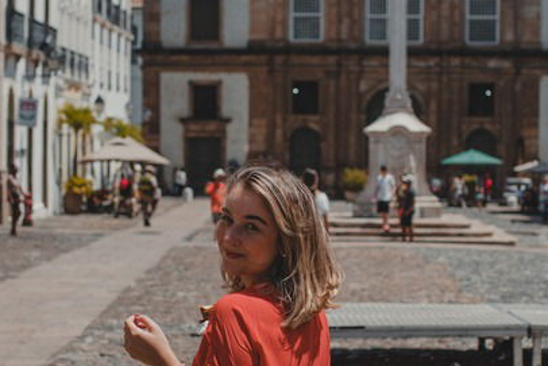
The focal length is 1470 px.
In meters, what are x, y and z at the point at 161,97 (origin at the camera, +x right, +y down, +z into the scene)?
(-4.27, -3.22, 55.57)

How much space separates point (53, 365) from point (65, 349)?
0.87 meters

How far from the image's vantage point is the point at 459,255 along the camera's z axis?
23.4 metres

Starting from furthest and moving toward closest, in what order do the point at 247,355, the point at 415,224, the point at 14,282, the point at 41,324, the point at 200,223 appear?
the point at 200,223
the point at 415,224
the point at 14,282
the point at 41,324
the point at 247,355

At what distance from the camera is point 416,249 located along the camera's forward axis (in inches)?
985

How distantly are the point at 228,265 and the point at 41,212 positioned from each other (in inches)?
1277

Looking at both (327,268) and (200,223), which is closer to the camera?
(327,268)

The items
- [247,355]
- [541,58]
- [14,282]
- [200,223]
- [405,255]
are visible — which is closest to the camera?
[247,355]

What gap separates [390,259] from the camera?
22.3m

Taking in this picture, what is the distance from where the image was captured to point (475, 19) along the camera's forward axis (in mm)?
55252

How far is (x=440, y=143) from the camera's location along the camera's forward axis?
2165 inches

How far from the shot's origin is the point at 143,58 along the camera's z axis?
5578cm

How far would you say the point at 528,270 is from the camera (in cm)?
2028

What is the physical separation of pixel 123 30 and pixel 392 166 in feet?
100

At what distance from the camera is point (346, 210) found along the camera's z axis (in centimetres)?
4223

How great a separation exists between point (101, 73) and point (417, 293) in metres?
36.9

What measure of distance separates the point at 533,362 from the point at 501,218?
29604 mm

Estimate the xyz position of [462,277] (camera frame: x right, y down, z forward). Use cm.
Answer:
(242, 121, 1890)

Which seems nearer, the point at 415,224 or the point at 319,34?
the point at 415,224

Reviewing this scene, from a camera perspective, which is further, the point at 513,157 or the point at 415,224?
the point at 513,157

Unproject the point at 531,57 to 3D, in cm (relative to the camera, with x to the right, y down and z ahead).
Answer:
(959, -468, 5460)

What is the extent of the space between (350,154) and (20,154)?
76.3 ft

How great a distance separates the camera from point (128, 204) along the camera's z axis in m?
35.2
